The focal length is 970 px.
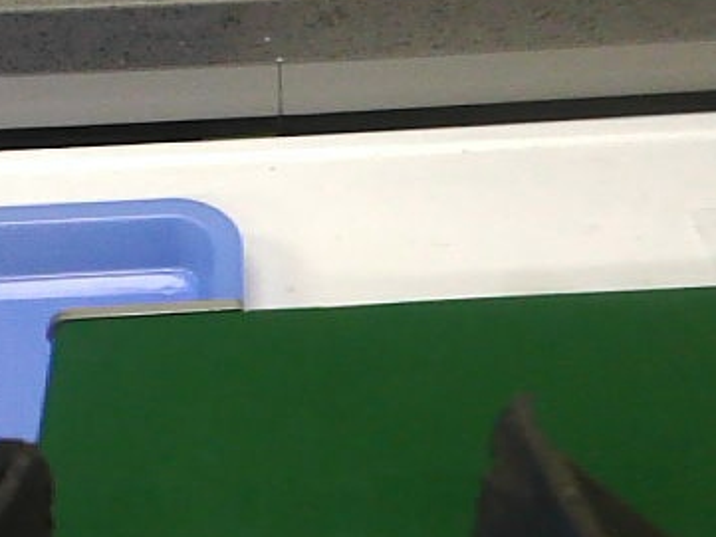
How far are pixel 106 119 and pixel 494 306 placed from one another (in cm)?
26.7

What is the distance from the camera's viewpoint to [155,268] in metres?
0.489

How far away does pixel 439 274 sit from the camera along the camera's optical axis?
500 millimetres

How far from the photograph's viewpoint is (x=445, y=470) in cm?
35.0

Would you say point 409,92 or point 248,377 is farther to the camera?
point 409,92

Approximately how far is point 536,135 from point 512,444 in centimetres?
48.2

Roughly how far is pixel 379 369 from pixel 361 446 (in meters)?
0.035

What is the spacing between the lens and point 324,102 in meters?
0.556

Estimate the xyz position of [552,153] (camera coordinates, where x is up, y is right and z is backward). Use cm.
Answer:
(6.5, 10.9, -56.4)

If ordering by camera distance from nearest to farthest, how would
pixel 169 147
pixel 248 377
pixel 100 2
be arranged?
1. pixel 248 377
2. pixel 100 2
3. pixel 169 147

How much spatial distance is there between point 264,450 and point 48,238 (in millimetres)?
187

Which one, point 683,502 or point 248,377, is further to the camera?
point 248,377

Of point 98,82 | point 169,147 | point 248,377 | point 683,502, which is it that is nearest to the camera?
point 683,502

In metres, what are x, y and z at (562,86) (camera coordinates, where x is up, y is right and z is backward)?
(0.103, 0.114, -0.564)

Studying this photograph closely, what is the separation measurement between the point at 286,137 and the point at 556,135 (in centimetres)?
15.5

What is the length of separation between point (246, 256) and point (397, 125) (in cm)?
13.5

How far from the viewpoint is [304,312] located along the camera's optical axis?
1.294 feet

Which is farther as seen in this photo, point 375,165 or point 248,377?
point 375,165

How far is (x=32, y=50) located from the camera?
50.0 centimetres

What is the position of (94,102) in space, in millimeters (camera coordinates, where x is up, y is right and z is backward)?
(93, -147, -534)

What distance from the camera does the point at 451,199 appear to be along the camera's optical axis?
53.7cm

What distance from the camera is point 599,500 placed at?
9.6 cm

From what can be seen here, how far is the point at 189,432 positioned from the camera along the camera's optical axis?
357mm
